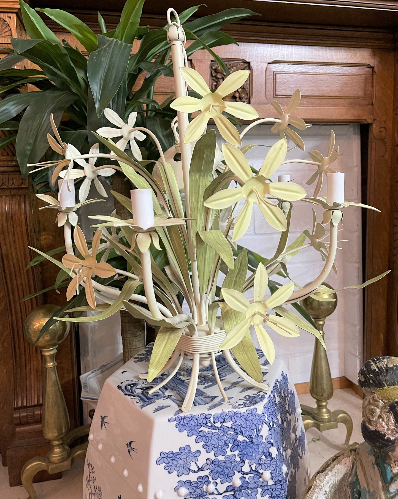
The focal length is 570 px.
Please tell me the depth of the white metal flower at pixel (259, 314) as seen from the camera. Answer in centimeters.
78.2
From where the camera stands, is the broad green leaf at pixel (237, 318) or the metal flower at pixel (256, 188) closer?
metal flower
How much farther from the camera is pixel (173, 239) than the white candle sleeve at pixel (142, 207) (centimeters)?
15.7
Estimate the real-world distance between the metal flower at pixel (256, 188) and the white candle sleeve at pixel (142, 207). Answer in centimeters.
15.7
